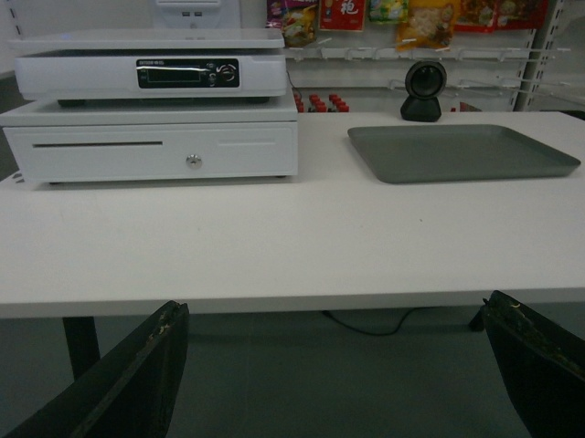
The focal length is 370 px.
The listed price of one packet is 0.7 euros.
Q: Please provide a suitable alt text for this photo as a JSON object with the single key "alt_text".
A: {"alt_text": "A white counter holding a cash drawer with a scale-like device on it, a grey tray and a small black round-headed device, with packaged goods hanging behind."}
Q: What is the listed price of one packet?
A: The listed price of one packet is 0.7 euros.
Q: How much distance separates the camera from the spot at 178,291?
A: 34.7 cm
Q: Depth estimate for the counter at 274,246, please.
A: 41.5 cm
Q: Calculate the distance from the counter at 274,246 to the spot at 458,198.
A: 28.2 cm
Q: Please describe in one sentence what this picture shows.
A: The picture shows a shop-like setting with a white table bearing white checkout equipment, a grey tray and a small black device, in front of shelving with colourful packets, while two dark gripper fingers appear at the lower edges.
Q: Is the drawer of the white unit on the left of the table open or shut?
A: It is shut.
